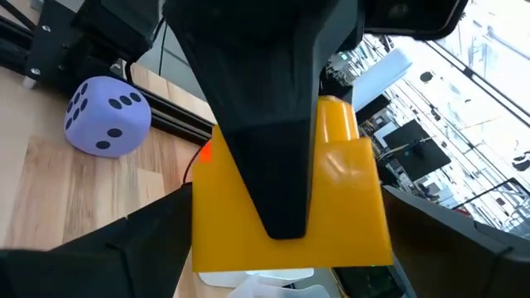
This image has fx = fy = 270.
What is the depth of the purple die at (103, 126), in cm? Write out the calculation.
Real size ≈ 10.3 cm
Edges: (90, 153), (125, 83)
Apparent size = √((125 − 90)² + (153 − 83)²) = 78 px
Distance from the camera = focal length × real size ÷ apparent size = 270 × 10.3 ÷ 78 = 35.7 cm
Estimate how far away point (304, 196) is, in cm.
7.9
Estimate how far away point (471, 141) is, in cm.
373.8
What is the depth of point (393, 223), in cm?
9.6
